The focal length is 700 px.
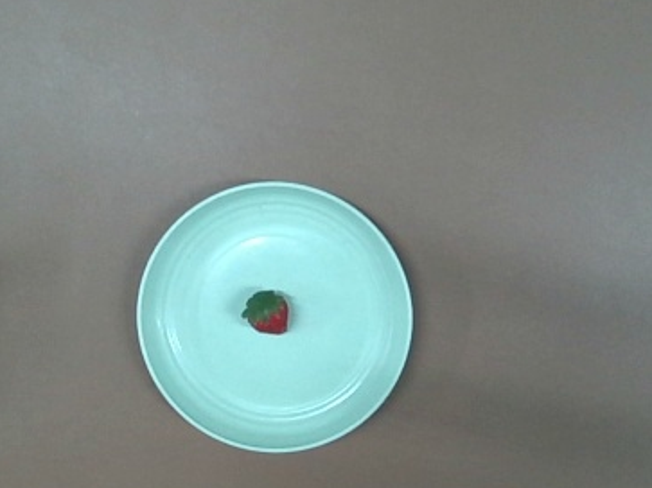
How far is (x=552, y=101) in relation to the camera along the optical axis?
0.509 meters

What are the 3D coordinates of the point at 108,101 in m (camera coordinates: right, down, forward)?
(-0.157, -0.102, 0.510)

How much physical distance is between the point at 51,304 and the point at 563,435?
1.329ft

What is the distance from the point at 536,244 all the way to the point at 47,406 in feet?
1.290

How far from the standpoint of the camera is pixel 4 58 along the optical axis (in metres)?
0.508

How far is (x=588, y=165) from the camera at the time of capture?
51.2cm

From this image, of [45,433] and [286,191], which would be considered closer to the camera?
[286,191]

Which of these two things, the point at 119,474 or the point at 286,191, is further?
the point at 119,474

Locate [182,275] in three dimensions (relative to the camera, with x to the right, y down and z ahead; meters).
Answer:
(-0.106, 0.024, 0.509)

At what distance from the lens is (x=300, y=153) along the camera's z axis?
513mm

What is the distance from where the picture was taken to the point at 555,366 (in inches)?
20.61

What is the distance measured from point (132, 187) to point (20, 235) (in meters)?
0.093

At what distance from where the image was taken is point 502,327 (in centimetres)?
52.1

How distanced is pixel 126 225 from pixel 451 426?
28.9 centimetres

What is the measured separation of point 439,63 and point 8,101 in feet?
1.021

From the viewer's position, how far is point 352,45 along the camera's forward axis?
50.7cm

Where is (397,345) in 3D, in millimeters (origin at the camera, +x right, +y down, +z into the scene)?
(52, 74, 503)

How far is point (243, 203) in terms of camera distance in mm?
504

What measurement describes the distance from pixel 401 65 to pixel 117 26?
0.665ft

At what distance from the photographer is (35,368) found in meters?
0.526
